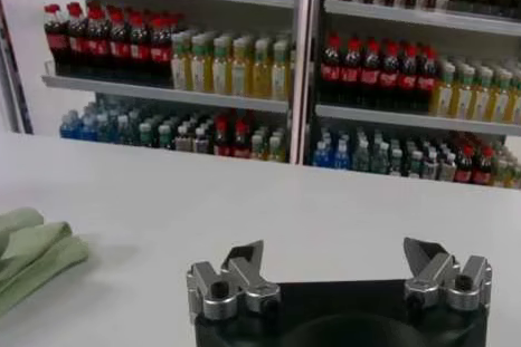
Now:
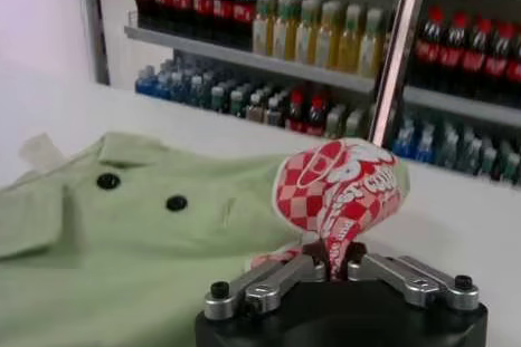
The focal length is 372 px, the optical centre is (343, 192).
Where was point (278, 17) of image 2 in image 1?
[194, 55]
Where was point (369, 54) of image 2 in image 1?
[280, 79]
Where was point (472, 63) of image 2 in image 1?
[368, 78]
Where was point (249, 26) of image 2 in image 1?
[168, 65]
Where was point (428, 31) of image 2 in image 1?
[328, 55]
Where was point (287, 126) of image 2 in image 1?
[216, 152]
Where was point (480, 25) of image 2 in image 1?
[371, 45]
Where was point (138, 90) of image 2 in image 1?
[63, 136]
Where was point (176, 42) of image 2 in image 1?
[97, 86]
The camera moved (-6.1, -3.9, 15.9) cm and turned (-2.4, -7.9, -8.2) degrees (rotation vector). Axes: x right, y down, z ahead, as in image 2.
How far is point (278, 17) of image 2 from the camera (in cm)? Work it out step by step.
In image 1: (194, 55)
Lens distortion: small
Corrected for the turn = (194, 55) rotated by (2.4, 7.9, 8.2) degrees = (270, 27)
Shift in y = 27 − 17 = 10 px
Pixels from centre = 27 − 192 = -165 px
Depth = (focal length × move down − pixels from centre × move ahead) / shift = (372 × (-3.9) − (-165) × 15.9) / 10 = (-1450.8 − (-2623.5)) / 10 = 1172.7 / 10 = 117.3 cm
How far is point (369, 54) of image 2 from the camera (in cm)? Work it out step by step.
In image 1: (280, 79)
Lens distortion: small
Corrected for the turn = (280, 79) rotated by (2.4, 7.9, 8.2) degrees = (349, 59)
Shift in x = 349 − 369 = -20 px
Pixels from centre = 349 − 343 = 6 px
Depth = (focal length × move right − pixels from centre × move ahead) / shift = (372 × (-6.1) − 6 × 15.9) / (-20) = (-2269.2 − 95.4) / (-20) = -2364.6 / (-20) = 118.2 cm
